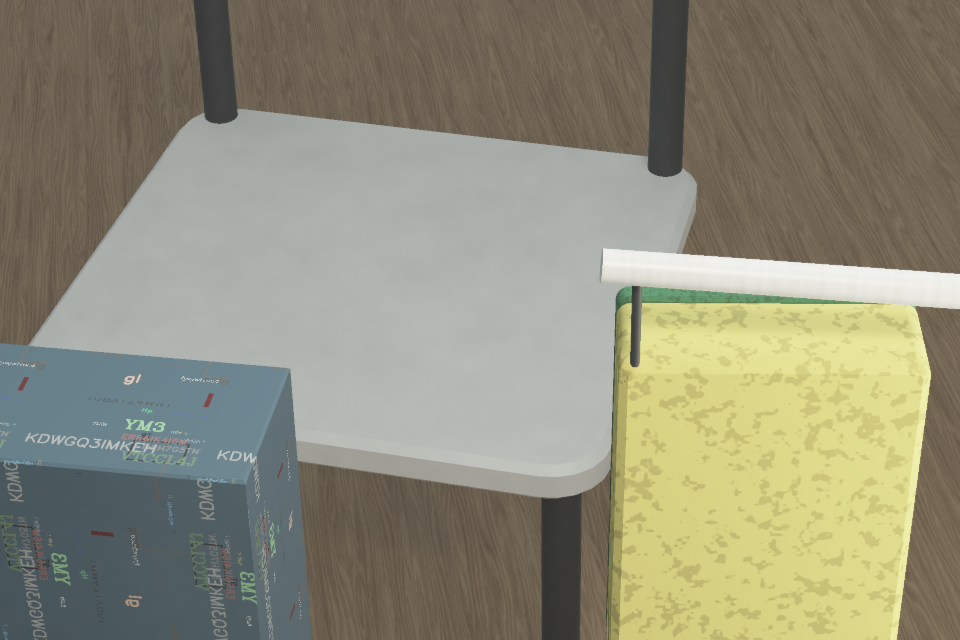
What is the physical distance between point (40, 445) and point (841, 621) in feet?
0.718

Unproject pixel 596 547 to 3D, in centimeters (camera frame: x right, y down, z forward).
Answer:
(11.0, 21.6, 218.3)

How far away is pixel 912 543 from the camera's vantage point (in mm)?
2181

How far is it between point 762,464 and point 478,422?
106.0cm

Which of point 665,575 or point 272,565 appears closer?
point 665,575

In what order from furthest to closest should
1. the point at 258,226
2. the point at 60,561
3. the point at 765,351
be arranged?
the point at 258,226 → the point at 60,561 → the point at 765,351

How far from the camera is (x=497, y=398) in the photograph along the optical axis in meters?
1.617

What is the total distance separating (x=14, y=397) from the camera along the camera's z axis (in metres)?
0.640

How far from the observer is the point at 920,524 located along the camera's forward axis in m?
2.203

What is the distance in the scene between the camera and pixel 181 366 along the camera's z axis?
65.1 cm

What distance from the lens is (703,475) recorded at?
54.0 cm

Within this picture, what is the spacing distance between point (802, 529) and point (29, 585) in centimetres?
22.5

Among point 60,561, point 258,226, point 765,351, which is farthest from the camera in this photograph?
point 258,226

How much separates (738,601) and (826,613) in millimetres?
22

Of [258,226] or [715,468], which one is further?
[258,226]

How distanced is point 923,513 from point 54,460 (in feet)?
5.559

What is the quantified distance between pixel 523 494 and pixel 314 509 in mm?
698

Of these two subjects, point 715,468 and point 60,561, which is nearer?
point 715,468

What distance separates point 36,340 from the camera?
1.683 meters

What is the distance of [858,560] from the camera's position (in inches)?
21.80

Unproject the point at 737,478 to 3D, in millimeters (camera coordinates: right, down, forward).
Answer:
(60, 37, 540)

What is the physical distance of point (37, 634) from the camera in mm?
654

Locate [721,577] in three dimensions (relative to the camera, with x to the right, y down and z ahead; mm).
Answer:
(58, 62, 558)
